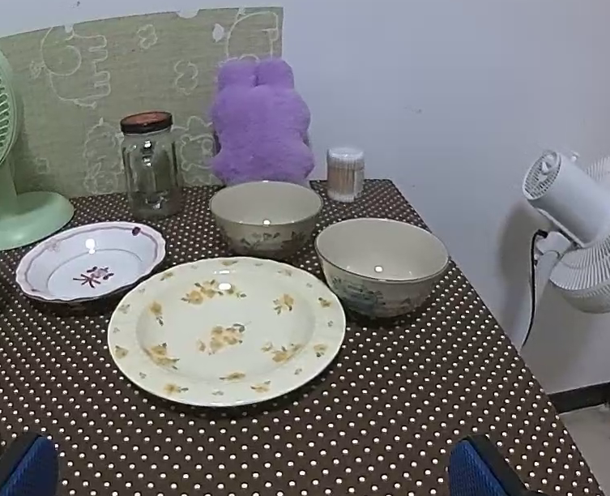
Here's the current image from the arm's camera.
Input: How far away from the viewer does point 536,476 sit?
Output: Point 536,476 is at a depth of 0.314 m.
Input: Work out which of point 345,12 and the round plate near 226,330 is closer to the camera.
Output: Point 345,12 and the round plate near 226,330 differ in depth, and the closer of them is the round plate near 226,330.
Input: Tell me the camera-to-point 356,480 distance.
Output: The depth of point 356,480 is 0.317 m.
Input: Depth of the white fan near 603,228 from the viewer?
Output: Looking through the camera, the white fan near 603,228 is about 0.700 m away.
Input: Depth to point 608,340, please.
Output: Along the camera's viewing axis, point 608,340 is 1.160 m out.
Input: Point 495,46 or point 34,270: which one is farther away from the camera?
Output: When point 495,46 and point 34,270 are compared by camera distance, the farther is point 495,46.
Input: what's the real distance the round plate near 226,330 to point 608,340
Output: The 3D distance between the round plate near 226,330 and point 608,340 comes to 1.159 m.
